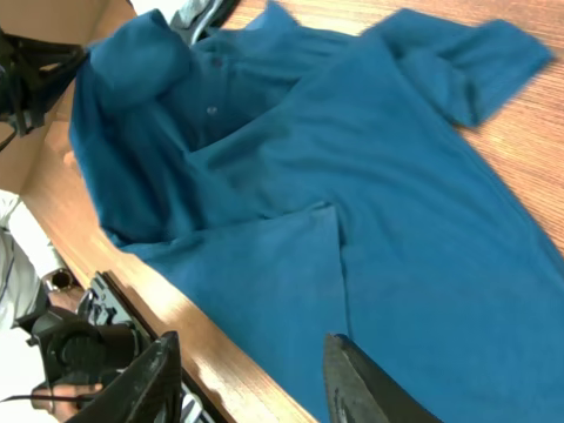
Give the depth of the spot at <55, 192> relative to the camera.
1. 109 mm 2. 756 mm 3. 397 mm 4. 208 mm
2
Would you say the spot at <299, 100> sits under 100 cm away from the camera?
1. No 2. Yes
2
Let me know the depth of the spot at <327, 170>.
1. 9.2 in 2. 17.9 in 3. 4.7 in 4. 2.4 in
2
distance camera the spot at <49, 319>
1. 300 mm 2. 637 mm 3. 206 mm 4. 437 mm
4
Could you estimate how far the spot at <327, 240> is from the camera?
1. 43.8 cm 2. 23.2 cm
1
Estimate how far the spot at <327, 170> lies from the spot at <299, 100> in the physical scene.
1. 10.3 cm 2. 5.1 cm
1
